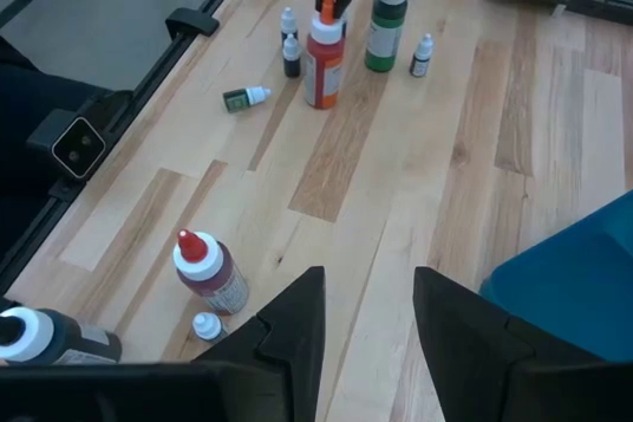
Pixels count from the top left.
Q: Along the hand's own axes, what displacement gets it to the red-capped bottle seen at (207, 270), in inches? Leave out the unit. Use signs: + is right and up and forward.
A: [-3.4, -2.2, 4.2]
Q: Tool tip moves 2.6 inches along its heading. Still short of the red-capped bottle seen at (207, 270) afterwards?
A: Yes.
